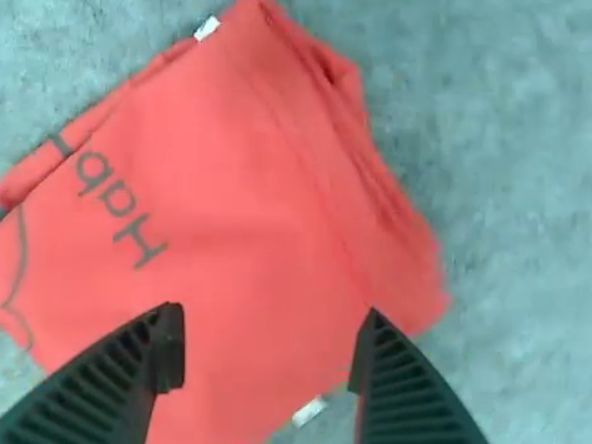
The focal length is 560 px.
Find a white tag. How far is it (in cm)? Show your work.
Pixel: (310, 409)
Endpoints: (294, 423), (324, 400)
Apparent span = √((324 - 294)² + (423 - 400)²) = 38 px
True span ≈ 1.7 cm
Distance = focal length · true span / apparent span = 560 · 1.7 / 38 = 25.1 cm
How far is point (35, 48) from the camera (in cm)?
22.5
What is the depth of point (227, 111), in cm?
21.5
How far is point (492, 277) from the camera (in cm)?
23.5
